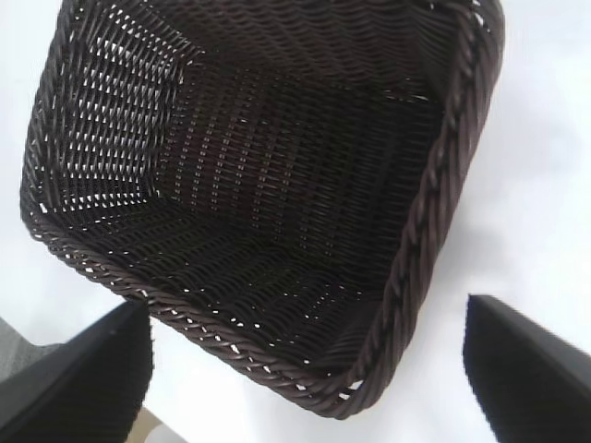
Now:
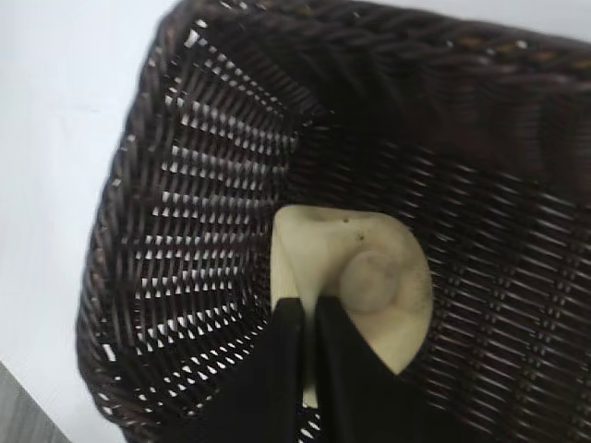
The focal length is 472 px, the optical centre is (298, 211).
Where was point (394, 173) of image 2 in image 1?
[242, 85]
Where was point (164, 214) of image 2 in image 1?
[80, 116]
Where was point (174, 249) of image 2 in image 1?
[91, 145]
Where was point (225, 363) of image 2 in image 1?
[128, 220]
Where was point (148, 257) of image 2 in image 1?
[70, 147]
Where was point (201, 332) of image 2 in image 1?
[112, 205]
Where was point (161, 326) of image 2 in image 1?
[81, 198]
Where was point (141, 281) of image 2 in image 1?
[67, 164]
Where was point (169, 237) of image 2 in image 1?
[86, 135]
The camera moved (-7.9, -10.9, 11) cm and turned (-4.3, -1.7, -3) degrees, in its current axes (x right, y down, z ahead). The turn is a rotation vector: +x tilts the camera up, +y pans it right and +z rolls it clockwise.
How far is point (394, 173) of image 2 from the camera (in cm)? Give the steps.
Same point in image 1: (242, 85)
Lens distortion: small
Without the rotation = (242, 85) rotated by (4.3, 1.7, 3) degrees = (263, 44)
Parallax in x = 263 - 394 = -131 px
Pixels from centre = 263 - 298 = -35 px
Depth = (focal length * move right - pixels from centre * move ahead) / parallax = (472 * (-7.9) - (-35) * 11) / (-131) = (-3728.8 - (-385)) / (-131) = -3343.8 / (-131) = 25.5 cm
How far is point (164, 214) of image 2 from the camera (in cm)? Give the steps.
Same point in image 1: (80, 116)
Lens distortion: small
Without the rotation = (80, 116) rotated by (4.3, 1.7, 3) degrees = (99, 69)
Parallax in y = 69 - 214 = -145 px
Pixels from centre = 69 - 211 = -142 px
Depth = (focal length * move down - pixels from centre * move ahead) / parallax = (472 * (-10.9) - (-142) * 11) / (-145) = (-5144.8 - (-1562)) / (-145) = -3582.8 / (-145) = 24.7 cm
